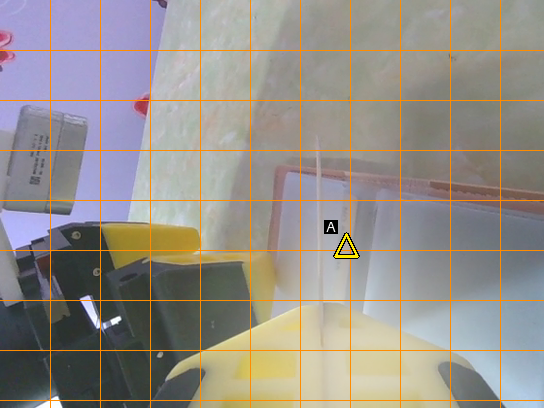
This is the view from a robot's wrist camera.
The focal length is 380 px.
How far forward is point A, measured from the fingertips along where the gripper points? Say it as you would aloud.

Two inches

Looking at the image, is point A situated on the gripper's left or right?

Right

